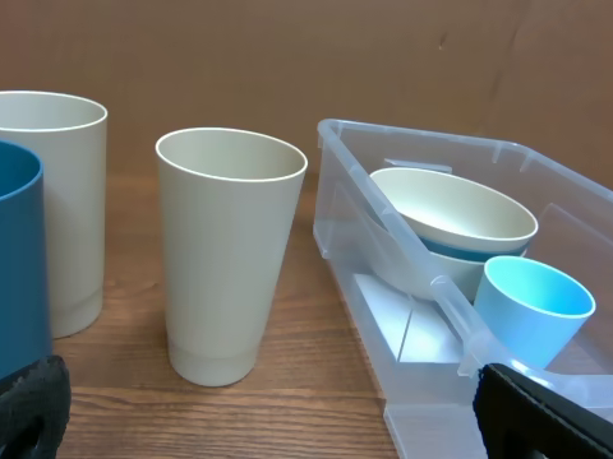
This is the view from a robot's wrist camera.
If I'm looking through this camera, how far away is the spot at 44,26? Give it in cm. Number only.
47.2

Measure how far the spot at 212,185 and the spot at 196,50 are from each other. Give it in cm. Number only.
38.1

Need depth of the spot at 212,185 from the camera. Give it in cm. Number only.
20.7

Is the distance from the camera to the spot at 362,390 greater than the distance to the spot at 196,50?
no

